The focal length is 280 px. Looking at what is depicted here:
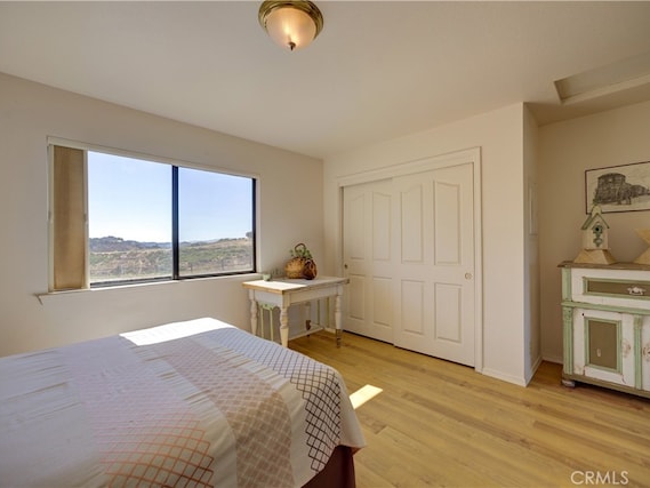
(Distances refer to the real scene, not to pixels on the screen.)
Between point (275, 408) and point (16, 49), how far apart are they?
2543 mm

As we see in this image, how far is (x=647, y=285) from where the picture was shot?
6.54 feet

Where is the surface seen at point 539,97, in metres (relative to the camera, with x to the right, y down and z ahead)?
(1.79, -1.22, 2.27)

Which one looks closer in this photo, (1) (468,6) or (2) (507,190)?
(1) (468,6)

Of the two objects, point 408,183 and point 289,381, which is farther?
point 408,183

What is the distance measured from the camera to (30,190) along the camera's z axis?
6.89 ft

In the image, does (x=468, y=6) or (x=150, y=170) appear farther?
(x=150, y=170)

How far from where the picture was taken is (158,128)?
2670 mm

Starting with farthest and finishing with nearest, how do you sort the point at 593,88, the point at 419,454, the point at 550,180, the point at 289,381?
1. the point at 550,180
2. the point at 593,88
3. the point at 419,454
4. the point at 289,381

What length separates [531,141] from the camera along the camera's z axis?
260 centimetres

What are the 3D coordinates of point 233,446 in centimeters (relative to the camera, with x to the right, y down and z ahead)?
(-30, 67, 95)

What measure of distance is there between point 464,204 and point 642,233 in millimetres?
1317

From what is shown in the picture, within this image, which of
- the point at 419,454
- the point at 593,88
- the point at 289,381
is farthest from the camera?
the point at 593,88

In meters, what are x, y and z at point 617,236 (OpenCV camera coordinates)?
(2.70, -0.07, 2.47)

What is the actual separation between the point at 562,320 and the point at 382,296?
5.84 feet

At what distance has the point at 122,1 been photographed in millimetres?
1409

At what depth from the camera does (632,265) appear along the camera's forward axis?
2.09 m

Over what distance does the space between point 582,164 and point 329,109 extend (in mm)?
2518

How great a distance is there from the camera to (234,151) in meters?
3.18

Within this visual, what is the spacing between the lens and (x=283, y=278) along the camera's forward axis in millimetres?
3420

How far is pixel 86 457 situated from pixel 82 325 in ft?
6.24

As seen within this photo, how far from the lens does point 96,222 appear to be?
2.39 meters

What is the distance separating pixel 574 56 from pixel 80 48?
3071mm
